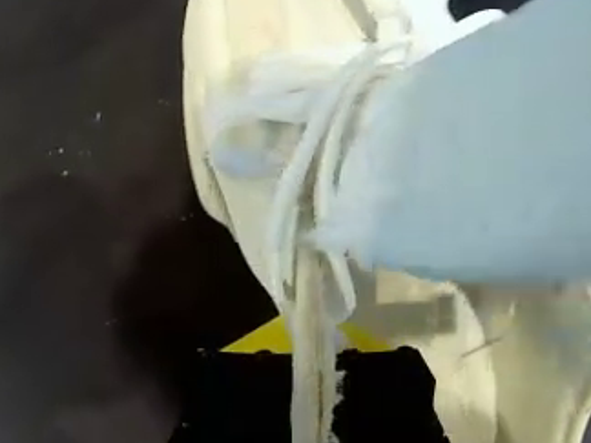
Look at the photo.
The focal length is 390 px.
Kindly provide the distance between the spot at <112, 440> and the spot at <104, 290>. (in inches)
About 3.4 inches
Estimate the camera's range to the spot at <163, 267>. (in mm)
About 168 millimetres
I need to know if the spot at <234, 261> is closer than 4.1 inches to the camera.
No
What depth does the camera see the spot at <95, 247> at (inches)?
About 6.6 inches
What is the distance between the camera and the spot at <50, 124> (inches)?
About 6.5 inches
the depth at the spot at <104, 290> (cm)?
About 16.7 centimetres
